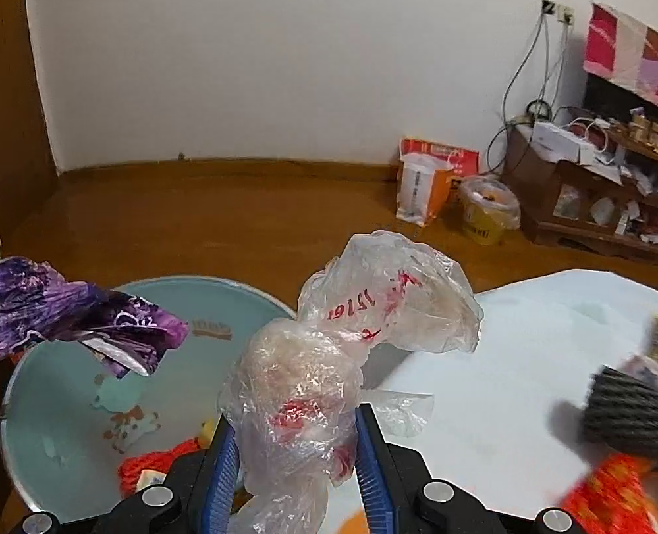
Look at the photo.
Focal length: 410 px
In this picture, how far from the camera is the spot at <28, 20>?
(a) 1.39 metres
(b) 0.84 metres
a
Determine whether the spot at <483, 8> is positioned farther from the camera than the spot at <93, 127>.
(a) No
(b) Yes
a
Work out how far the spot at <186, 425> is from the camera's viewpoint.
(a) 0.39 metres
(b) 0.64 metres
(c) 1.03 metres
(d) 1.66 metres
a
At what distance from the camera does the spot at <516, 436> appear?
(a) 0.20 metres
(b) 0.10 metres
a
